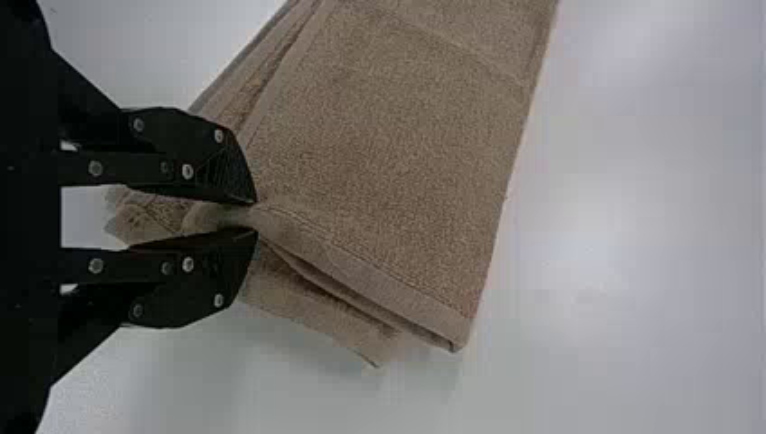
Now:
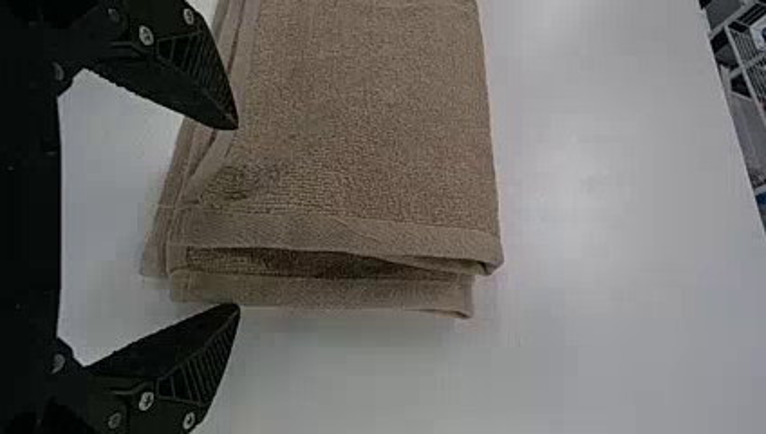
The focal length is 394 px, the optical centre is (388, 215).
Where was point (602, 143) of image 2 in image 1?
[603, 306]
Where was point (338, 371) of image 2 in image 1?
out of view
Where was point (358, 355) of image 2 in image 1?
out of view
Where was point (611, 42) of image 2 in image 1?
[649, 176]
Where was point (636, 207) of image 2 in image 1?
[622, 394]
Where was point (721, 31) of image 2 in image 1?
out of view
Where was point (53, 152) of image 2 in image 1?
on the gripper
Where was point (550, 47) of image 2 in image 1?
[575, 175]
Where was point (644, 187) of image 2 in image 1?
[637, 369]
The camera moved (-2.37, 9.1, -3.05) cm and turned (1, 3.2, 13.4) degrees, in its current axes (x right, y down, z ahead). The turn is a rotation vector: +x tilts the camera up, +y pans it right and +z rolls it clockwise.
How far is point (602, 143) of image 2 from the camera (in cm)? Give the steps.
Same point in image 1: (603, 306)
Lens distortion: small
Corrected for the turn = (603, 306) rotated by (-1, -3.2, -13.4) degrees = (591, 262)
Disparity in y = 262 − 143 = 119 px
Pixels from centre = 262 − 215 = 47 px
Depth = (focal length × move down − pixels from centre × move ahead) ÷ disparity = (394 × 9.1 − 47 × (-3.05)) ÷ 119 = (3585.4 − (-143.35)) ÷ 119 = 3728.75 ÷ 119 = 31.3 cm
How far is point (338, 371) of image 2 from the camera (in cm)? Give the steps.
Same point in image 1: out of view, so can't triangulate
Estimated depth ≈ 18.8 cm
